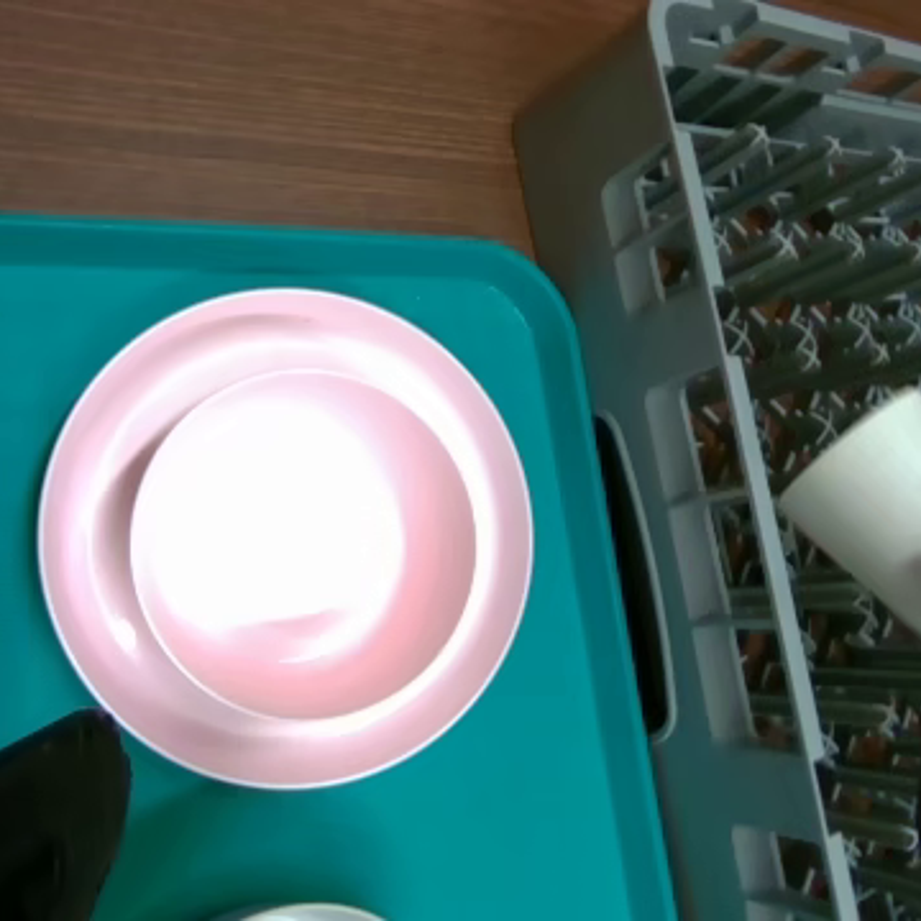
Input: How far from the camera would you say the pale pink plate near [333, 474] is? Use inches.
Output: 13.1 in.
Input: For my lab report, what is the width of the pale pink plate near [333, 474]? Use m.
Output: My estimate is 0.183 m.
